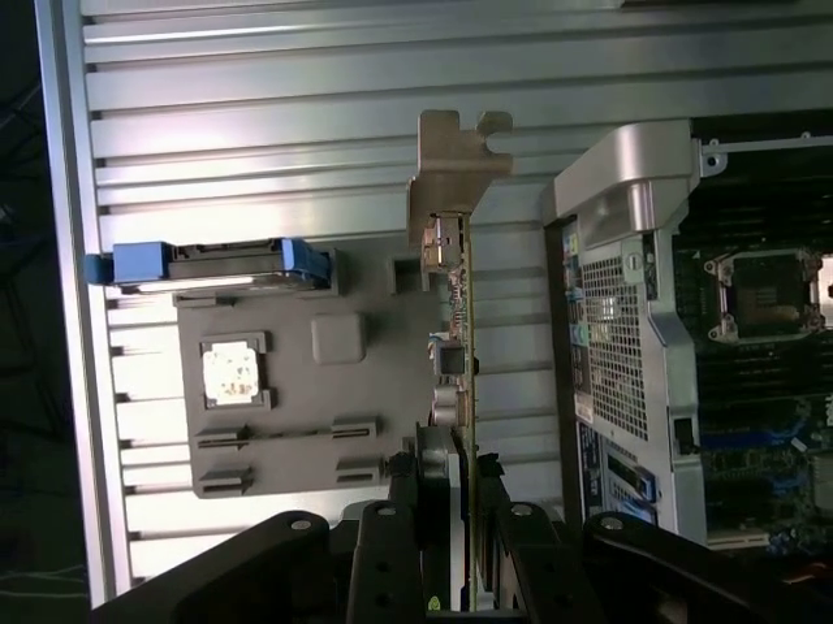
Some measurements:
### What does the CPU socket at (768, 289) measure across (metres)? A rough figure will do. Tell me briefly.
About 0.08 m across.

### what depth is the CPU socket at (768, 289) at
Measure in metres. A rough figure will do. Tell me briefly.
Depth: 0.42 m.

